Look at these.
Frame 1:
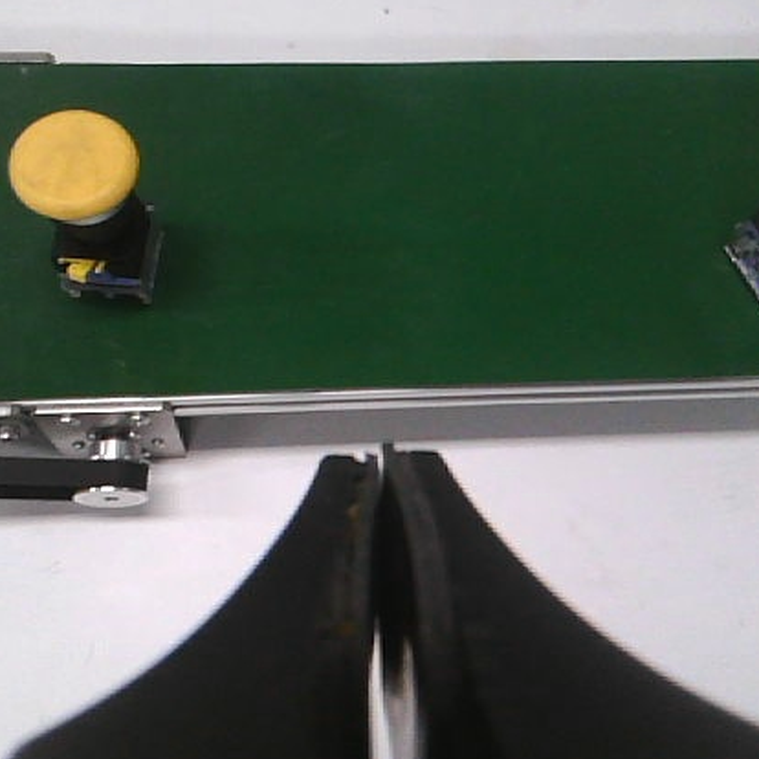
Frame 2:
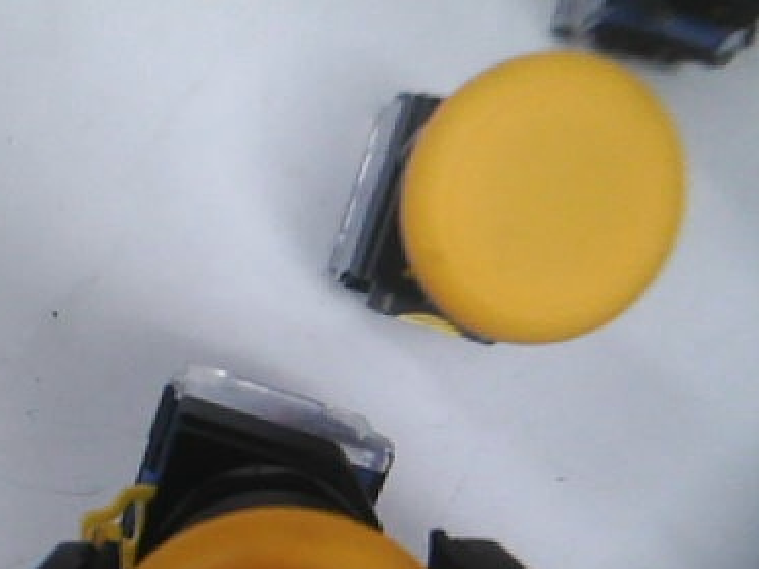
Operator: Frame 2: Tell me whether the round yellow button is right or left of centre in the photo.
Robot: Right.
